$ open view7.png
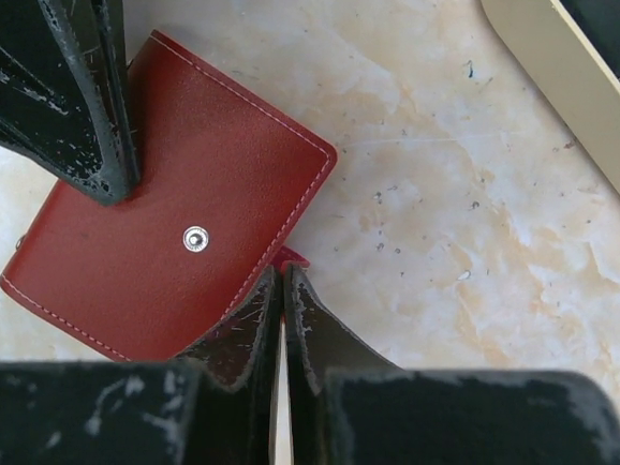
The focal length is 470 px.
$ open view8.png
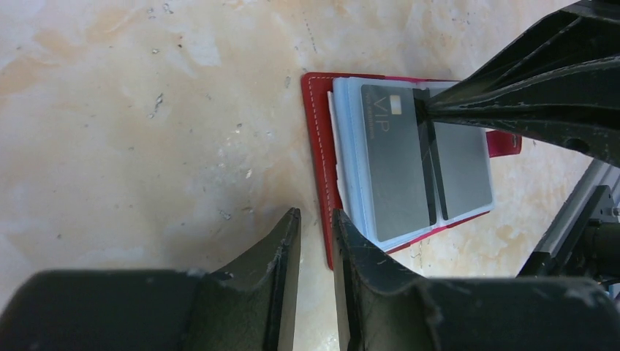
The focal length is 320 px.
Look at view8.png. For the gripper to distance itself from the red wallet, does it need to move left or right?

left

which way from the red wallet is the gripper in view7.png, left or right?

right

